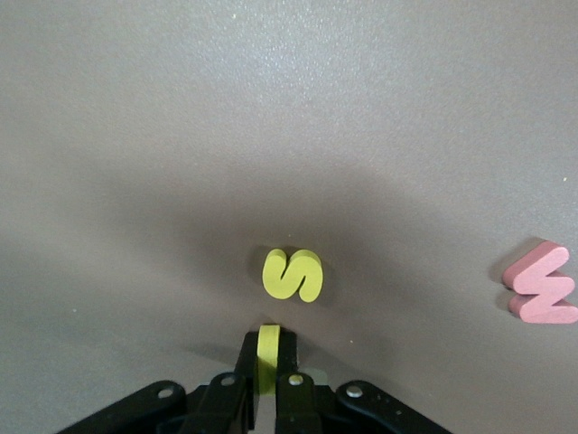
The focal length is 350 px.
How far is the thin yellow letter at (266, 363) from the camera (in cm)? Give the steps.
Physical span ≈ 2.8 cm
Opposite edges: (264, 395), (269, 324)
Span in pixels = √((269 - 264)² + (395 - 324)²) = 71 px
Distance = focal length · physical span / span in pixels = 350 · 2.8 / 71 = 13.8 cm
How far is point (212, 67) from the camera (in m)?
0.129
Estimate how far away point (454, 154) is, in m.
0.136
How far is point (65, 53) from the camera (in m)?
0.128
